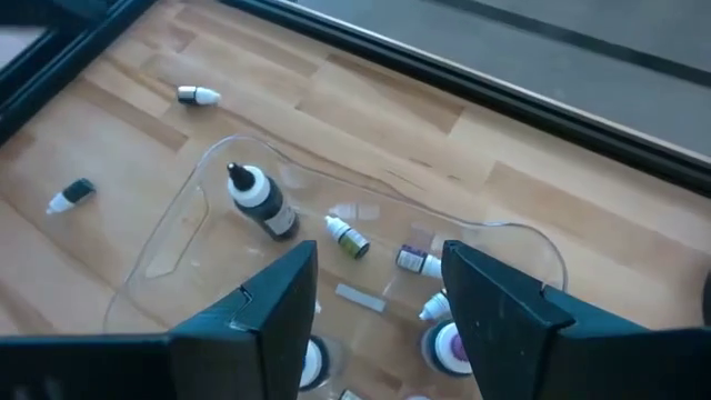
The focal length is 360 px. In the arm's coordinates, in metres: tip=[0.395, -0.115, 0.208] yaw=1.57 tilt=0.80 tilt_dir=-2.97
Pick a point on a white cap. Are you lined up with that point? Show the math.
White cap: at (436, 309)
Where the gripper would land if it went straight down: (409, 327)
Offset right in the picture ≈ 0.022 m
Offset up in the picture ≈ 0.013 m
Picture right, in the arm's axes = (cos(yaw), sin(yaw)) = (cos(1.57), sin(1.57)) = (0.001, 1.000)
Picture up, in the arm's axes = (-sin(yaw), cos(yaw)) = (-1.000, 0.001)
Move = offset right × picture right + offset up × picture up = 0.022 × (0.001, 1.000) + 0.013 × (-1.000, 0.001) = (-0.013, 0.022) m
Goal = tip + move = (0.395, -0.115) + (-0.013, 0.022) = (0.382, -0.093) m
Distance to move = √((-0.013)² + 0.022²) = 0.026 m
Lined up (within 0.02 m)? 0.026 ≥ 0.02, so no
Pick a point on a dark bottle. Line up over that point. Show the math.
Dark bottle: at (258, 198)
Where the gripper would land if it went straight down: (409, 327)
Offset right in the picture ≈ -0.103 m
Offset up in the picture ≈ 0.082 m
Picture right, in the arm's axes = (cos(yaw), sin(yaw)) = (cos(1.57), sin(1.57)) = (0.001, 1.000)
Picture up, in the arm's axes = (-sin(yaw), cos(yaw)) = (-1.000, 0.001)
Move = offset right × picture right + offset up × picture up = -0.103 × (0.001, 1.000) + 0.082 × (-1.000, 0.001) = (-0.082, -0.103) m
Goal = tip + move = (0.395, -0.115) + (-0.082, -0.103) = (0.313, -0.218) m
Distance to move = √((-0.082)² + (-0.103)²) = 0.132 m
Lined up before moving (within 0.02 m)? 0.132 ≥ 0.02, so no
